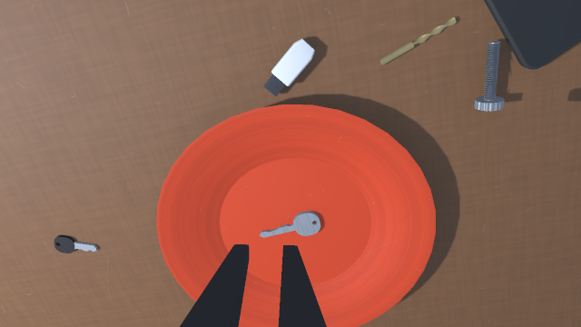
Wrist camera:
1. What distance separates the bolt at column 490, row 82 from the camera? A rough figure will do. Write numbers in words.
twenty-seven centimetres
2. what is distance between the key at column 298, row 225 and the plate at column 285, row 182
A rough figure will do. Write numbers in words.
four centimetres
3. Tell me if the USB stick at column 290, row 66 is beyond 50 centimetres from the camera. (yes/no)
no
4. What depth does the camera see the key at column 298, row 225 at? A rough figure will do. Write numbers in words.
thirty-three centimetres
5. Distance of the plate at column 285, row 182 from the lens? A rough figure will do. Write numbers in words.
thirty-one centimetres
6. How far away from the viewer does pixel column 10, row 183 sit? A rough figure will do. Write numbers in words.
thirty-three centimetres
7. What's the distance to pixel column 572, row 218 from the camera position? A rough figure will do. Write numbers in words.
thirty-three centimetres
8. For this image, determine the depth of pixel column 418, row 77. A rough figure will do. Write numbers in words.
twenty-eight centimetres
